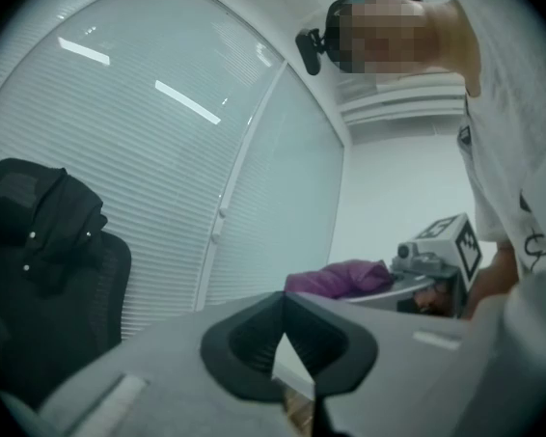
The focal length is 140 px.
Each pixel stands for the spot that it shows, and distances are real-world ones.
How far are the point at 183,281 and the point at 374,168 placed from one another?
1.99 meters

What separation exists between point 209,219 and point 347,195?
148.8 centimetres

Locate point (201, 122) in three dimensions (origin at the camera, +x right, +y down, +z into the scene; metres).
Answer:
(-0.296, -0.392, 0.502)

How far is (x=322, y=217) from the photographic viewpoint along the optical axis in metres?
1.18

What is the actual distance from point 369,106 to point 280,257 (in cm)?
197.7

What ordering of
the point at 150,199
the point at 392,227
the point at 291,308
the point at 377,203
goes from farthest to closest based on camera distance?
the point at 377,203
the point at 392,227
the point at 150,199
the point at 291,308

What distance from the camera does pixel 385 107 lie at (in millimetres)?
1145

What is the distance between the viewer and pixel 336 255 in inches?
51.91

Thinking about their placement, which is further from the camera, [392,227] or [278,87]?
[392,227]

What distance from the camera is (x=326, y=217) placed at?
4.053 ft

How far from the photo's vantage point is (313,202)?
1.08 m

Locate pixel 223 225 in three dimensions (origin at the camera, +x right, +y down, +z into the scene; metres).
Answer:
(-0.214, 0.029, 0.607)

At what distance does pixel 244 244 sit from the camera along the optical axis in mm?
682

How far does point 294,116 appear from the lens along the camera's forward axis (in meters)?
0.90

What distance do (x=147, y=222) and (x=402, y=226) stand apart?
5.821ft

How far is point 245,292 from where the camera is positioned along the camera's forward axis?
2.253 ft

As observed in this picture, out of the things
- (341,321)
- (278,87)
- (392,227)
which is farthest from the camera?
(392,227)

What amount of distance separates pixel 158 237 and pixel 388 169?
2031 millimetres

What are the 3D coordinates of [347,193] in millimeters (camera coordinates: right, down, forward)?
(852, -290, 1535)

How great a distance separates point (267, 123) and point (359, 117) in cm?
143.2

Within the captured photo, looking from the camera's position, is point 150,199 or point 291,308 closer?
point 291,308

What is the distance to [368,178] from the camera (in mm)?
1444

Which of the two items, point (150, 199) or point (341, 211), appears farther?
point (341, 211)
